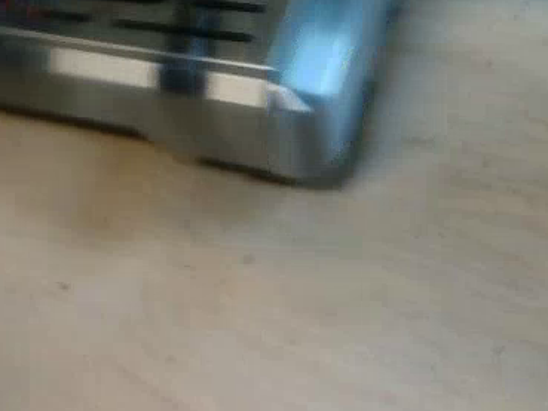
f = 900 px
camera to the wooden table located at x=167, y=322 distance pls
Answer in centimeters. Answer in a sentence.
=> In camera coordinates, the wooden table located at x=167, y=322 has a depth of 38.1 cm.
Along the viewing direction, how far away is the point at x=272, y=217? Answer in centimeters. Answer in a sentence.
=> In camera coordinates, the point at x=272, y=217 has a depth of 39.7 cm.
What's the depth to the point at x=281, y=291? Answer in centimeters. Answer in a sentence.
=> Relative to the camera, the point at x=281, y=291 sits at a depth of 37.8 cm.
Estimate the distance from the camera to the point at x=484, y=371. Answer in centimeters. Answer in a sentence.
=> The estimated depth of the point at x=484, y=371 from the camera is 34.4 cm.
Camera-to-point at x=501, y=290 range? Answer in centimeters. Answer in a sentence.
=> Seen from the camera, the point at x=501, y=290 lies at a depth of 35.8 cm.
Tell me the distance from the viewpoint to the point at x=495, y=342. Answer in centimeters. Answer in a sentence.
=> The camera is separated from the point at x=495, y=342 by 34.9 cm.
